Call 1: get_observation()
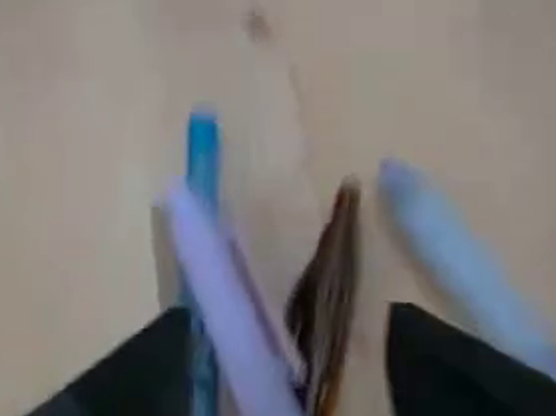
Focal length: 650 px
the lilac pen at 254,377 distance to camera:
13cm
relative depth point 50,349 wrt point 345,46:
-4cm
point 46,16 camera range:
21cm
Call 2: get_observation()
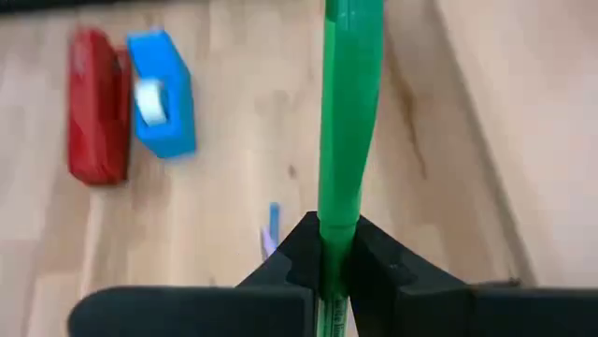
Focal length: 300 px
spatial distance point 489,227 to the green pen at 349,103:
30cm
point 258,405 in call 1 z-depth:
13cm
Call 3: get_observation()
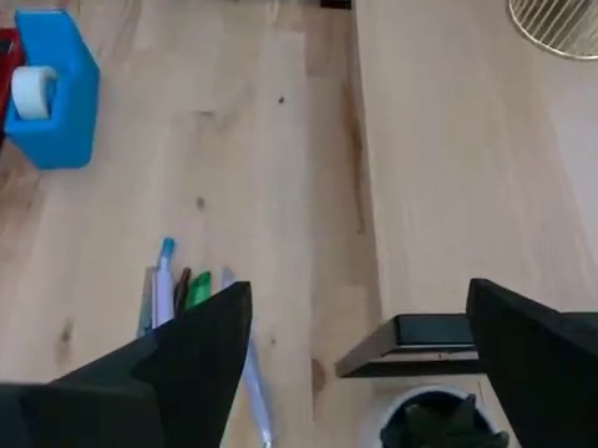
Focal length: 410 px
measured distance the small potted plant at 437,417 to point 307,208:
20cm
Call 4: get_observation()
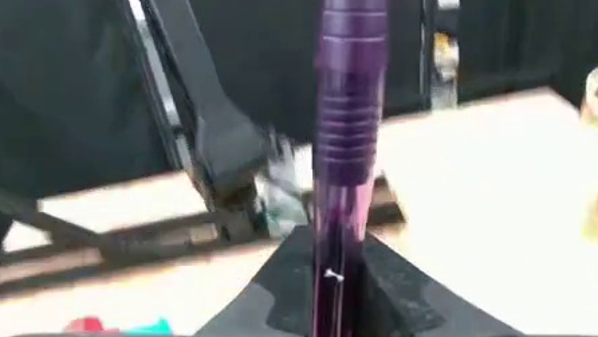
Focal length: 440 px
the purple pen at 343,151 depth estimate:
8cm
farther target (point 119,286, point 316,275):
point 119,286
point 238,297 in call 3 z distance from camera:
9cm
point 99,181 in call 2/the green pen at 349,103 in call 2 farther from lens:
point 99,181 in call 2
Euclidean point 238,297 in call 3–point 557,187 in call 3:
19cm
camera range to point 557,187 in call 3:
20cm
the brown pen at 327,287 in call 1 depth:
16cm
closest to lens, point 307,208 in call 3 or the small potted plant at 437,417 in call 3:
the small potted plant at 437,417 in call 3
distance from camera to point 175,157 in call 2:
33cm
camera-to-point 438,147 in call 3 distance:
21cm
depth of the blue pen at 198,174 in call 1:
17cm
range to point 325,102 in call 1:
19cm
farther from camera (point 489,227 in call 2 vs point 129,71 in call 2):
point 129,71 in call 2
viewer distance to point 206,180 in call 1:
17cm
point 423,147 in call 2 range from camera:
33cm
